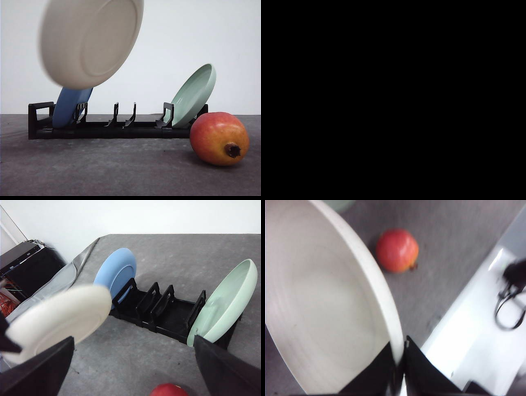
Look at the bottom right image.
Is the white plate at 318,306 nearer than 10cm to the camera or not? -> Nope
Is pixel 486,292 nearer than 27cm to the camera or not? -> Nope
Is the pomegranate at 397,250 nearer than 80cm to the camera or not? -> Yep
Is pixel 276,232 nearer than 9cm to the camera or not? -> Nope
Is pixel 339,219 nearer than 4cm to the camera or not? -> Nope
